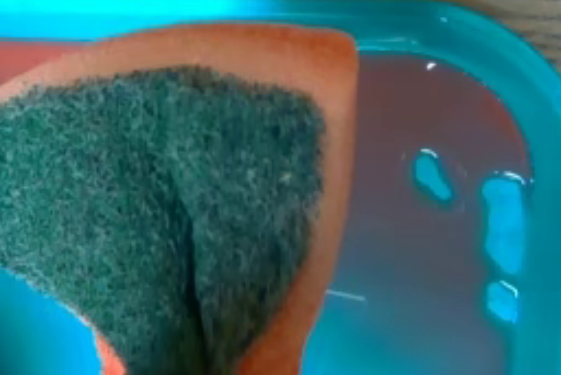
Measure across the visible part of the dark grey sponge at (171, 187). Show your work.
Actual size: about 3.7 cm
Edges: (58, 299), (275, 87)
Size in pixels = sqrt((275 - 58)^2 + (299 - 87)^2) = 303 px
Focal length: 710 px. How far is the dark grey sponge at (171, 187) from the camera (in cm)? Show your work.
Depth = focal length * actual size / size in pixels = 710 * 3.7 / 303 = 8.7 cm
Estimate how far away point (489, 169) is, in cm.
18.5
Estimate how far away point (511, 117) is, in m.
0.18
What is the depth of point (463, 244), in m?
0.19
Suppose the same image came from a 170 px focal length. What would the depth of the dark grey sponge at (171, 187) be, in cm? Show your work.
Depth = focal length * actual size / size in pixels = 170 * 3.7 / 303 = 2.1 cm
